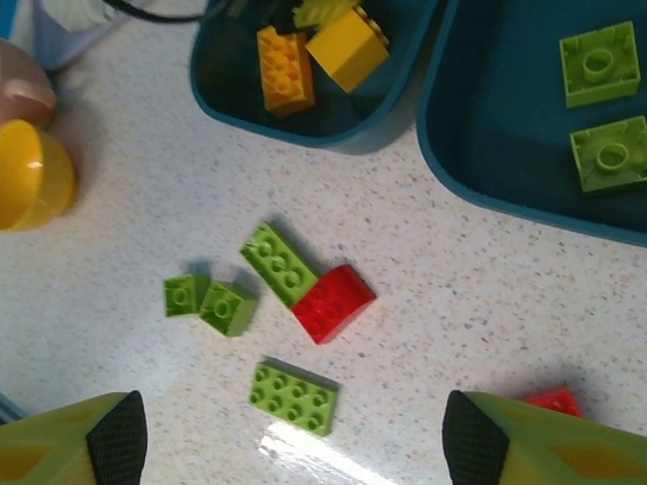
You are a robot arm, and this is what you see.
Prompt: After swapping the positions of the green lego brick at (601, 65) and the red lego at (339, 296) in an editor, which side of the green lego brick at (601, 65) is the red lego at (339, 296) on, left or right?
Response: Right

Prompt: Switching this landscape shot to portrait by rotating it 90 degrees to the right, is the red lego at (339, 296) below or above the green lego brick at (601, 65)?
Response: Above

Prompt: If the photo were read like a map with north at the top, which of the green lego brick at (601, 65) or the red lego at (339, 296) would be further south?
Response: The red lego

